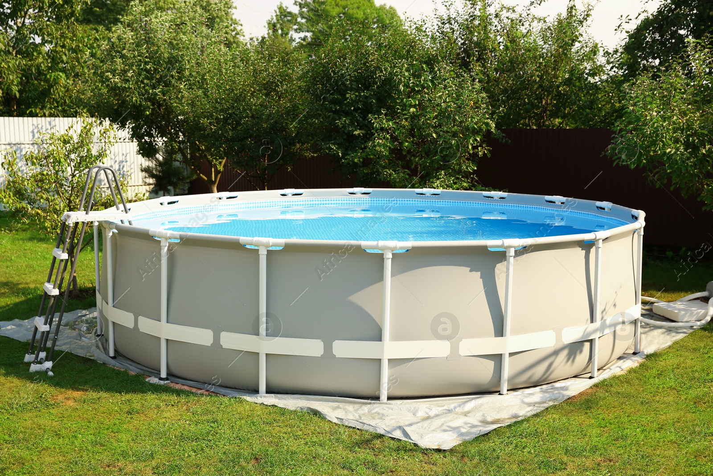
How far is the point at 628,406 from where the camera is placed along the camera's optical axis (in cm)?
506

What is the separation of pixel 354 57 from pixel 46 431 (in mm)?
9614

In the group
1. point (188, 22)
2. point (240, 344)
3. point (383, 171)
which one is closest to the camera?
point (240, 344)

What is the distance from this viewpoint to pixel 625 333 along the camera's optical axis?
6.11 metres

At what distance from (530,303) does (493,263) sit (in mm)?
486

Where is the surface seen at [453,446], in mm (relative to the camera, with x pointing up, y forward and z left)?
(-1408, 4355, -656)

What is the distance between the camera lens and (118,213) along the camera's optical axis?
5918 millimetres

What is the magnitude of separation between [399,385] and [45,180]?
5.38m

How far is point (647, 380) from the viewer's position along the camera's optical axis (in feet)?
18.5

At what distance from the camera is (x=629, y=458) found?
422cm

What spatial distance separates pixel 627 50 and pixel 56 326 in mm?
14139

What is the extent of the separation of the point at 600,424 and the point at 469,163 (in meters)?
8.03

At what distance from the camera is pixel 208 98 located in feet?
46.6

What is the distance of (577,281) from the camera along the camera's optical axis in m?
5.39

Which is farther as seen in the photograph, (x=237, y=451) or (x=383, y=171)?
(x=383, y=171)

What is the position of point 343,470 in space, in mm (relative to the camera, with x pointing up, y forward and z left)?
(-1447, 4012, 79)

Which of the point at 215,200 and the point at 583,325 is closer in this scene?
the point at 583,325

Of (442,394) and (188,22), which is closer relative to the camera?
(442,394)

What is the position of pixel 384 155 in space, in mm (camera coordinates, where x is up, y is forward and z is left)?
(1533, 11969, -518)

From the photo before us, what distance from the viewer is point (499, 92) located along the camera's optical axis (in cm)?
1550

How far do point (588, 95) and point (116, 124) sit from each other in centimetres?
1145

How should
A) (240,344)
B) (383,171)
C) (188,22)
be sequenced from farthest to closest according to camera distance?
(188,22) → (383,171) → (240,344)

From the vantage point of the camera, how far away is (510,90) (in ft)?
50.8
